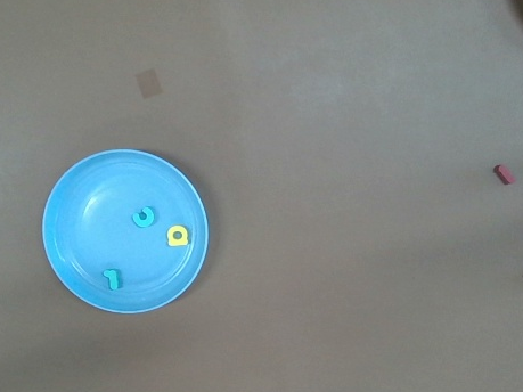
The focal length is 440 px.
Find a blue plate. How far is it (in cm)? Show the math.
Pixel: (127, 258)
Edges: (43, 231), (207, 231)
Apparent span = 207 - 43 = 164 px
Actual span: about 19.8 cm
Depth = focal length * actual span / apparent span = 440 * 19.8 / 164 = 53.1 cm
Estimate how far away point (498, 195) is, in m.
0.551
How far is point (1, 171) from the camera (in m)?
0.540
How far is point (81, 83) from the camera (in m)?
0.523
